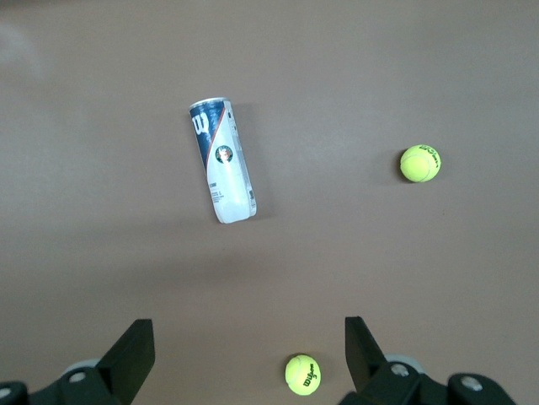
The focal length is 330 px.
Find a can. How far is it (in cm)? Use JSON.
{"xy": [212, 114], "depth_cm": 53.7}
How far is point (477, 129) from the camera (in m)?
0.61
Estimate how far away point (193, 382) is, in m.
0.66
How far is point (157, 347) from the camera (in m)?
0.65
